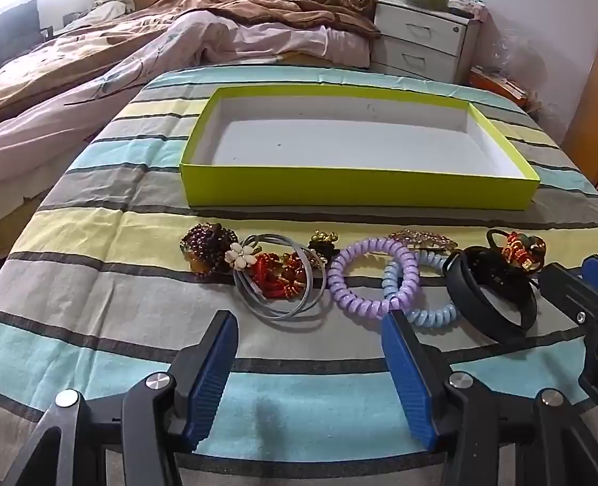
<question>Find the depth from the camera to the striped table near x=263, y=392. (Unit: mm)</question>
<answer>The camera is 138mm from the striped table near x=263, y=392.</answer>
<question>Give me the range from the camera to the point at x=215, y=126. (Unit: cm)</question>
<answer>Roughly 29.1cm from the viewpoint.</answer>
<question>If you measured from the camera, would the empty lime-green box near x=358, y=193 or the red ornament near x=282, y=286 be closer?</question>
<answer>The red ornament is the nearer one.</answer>
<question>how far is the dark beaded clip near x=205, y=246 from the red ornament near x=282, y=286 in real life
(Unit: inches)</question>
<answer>Estimated: 1.9in.</answer>
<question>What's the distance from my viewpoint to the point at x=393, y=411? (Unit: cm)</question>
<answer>Roughly 13.2cm.</answer>
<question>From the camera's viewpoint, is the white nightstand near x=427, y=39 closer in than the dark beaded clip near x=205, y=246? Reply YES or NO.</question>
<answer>NO</answer>
